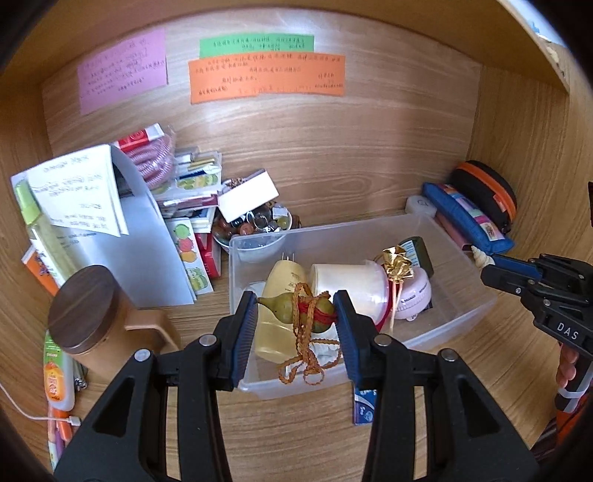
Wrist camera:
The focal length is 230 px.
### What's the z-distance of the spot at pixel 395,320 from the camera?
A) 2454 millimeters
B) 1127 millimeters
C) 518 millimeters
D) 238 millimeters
D) 238 millimeters

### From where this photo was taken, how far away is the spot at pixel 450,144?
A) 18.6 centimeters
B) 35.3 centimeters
B) 35.3 centimeters

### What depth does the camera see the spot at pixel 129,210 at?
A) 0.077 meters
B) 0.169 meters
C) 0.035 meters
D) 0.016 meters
B) 0.169 meters

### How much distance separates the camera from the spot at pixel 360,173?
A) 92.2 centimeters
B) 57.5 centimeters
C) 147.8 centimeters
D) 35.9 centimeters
D) 35.9 centimeters

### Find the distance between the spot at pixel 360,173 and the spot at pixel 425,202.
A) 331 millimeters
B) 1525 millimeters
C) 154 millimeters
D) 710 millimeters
C) 154 millimeters

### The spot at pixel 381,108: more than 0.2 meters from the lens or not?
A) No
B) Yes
B) Yes

